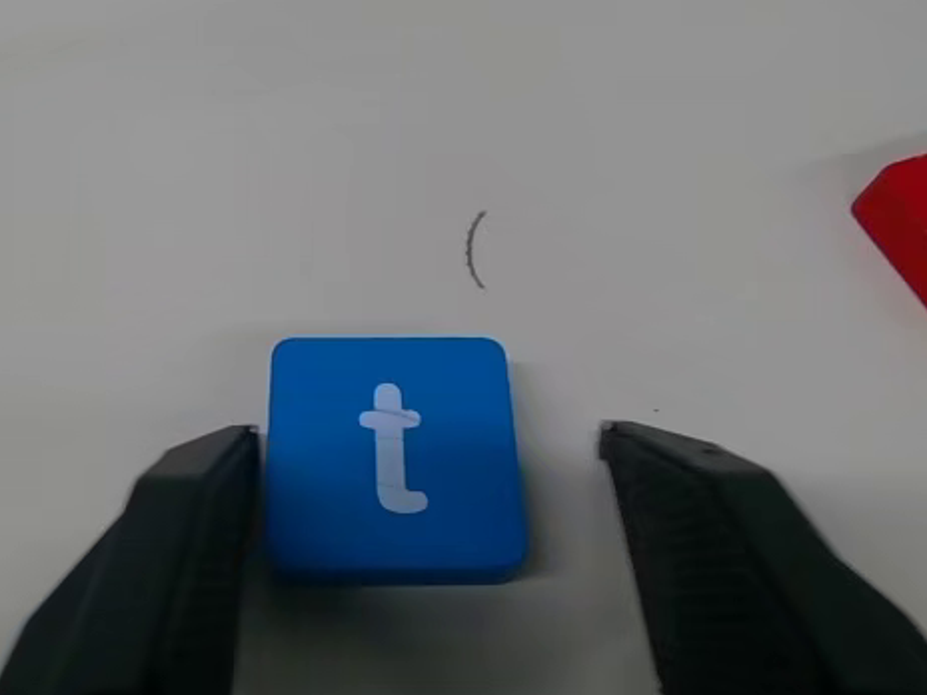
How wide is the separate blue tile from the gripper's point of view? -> 0.032 m
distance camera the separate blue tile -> 0.101 m
